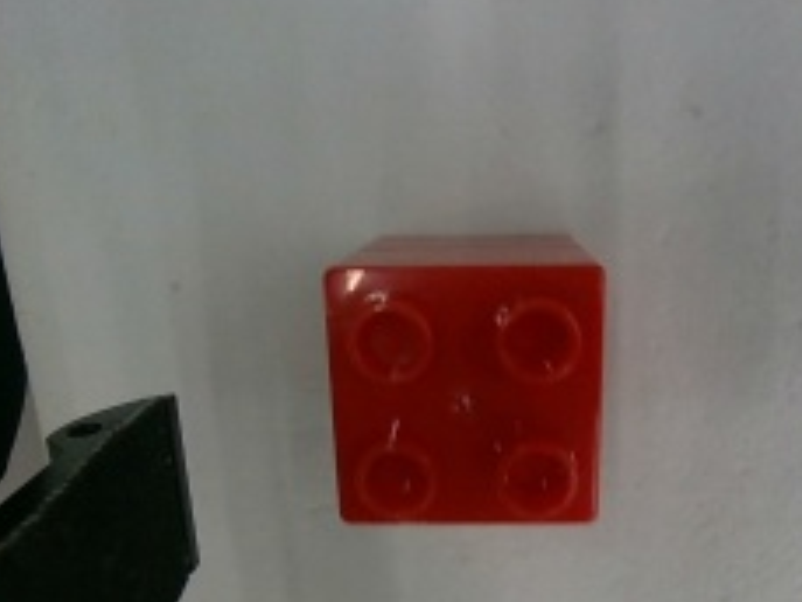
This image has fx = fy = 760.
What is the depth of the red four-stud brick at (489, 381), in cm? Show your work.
Actual size ≈ 3.0 cm
Edges: (330, 381), (600, 381)
Size in pixels = 600 − 330 = 270 px
Depth = focal length × actual size / size in pixels = 760 × 3.0 / 270 = 8.4 cm
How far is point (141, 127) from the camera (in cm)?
11.6
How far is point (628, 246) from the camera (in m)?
0.12
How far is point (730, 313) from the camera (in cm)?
12.5
